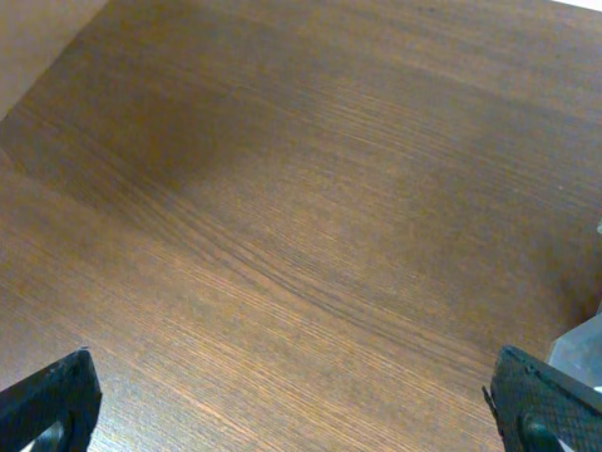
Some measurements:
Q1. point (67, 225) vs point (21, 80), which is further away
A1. point (21, 80)

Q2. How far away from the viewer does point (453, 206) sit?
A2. 0.361 metres

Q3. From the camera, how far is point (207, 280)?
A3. 0.354 metres

